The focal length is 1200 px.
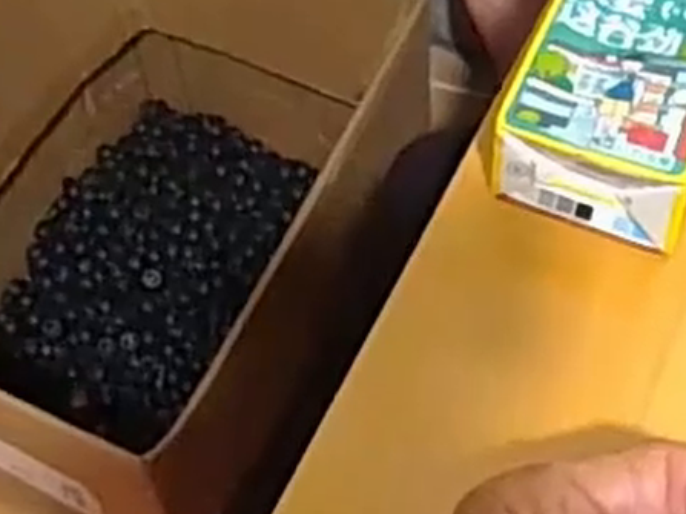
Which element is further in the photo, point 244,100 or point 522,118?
point 244,100

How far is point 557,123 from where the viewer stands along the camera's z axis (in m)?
0.373

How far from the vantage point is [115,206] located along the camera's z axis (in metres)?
0.978

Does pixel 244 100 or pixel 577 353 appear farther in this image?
pixel 244 100

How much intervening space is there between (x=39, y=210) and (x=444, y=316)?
659mm

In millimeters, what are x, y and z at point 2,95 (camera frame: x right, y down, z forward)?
(-243, -115, 853)

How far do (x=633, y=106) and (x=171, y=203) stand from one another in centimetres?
64.2

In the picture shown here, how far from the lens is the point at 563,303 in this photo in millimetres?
389

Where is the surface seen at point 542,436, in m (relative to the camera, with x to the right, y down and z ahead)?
(0.060, 0.054, 0.365)

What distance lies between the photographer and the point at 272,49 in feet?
2.944

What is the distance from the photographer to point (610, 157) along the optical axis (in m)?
0.365

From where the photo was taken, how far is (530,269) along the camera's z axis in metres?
0.394

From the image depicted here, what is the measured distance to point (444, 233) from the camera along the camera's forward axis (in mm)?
399

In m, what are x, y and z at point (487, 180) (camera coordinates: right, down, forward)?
(0.049, -0.026, 0.405)

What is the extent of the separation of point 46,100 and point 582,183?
0.602 meters

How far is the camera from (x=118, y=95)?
1.002m

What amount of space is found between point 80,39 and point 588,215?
603 millimetres

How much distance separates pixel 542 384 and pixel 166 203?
639 millimetres

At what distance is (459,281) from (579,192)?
0.162ft

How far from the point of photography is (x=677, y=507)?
29.8 cm

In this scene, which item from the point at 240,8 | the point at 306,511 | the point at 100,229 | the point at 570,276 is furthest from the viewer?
the point at 100,229

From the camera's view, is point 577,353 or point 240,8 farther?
point 240,8

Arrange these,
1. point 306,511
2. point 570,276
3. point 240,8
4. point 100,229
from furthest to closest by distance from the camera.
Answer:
point 100,229 > point 240,8 > point 570,276 > point 306,511
